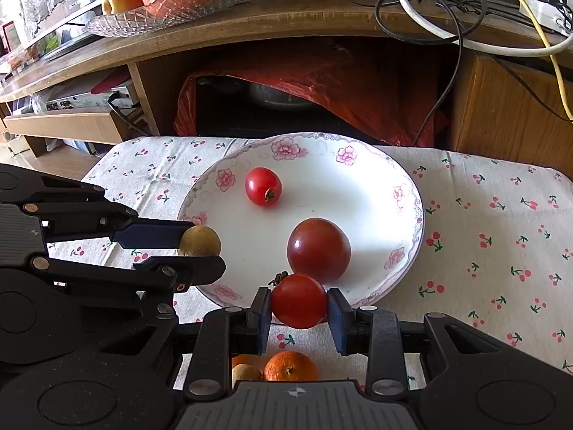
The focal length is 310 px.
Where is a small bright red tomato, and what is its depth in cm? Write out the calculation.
Location: (263, 187)
Edge pixels: (263, 167), (263, 206)
Size in the image = 206 - 167 = 39 px
Actual size ≈ 3.1 cm
Distance = focal length × actual size / size in the image = 310 × 3.1 / 39 = 24.6 cm
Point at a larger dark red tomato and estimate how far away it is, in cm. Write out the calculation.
Location: (319, 248)
Edge pixels: (289, 237), (349, 261)
Size in the image = √((349 - 289)² + (261 - 237)²) = 65 px
Actual size ≈ 4.0 cm
Distance = focal length × actual size / size in the image = 310 × 4.0 / 65 = 19.1 cm
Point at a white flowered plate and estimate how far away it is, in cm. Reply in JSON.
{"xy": [340, 180], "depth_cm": 26.9}
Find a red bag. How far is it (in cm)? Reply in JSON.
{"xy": [380, 84], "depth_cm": 37.3}
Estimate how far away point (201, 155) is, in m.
0.323
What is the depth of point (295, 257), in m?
0.194
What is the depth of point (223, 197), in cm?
26.1
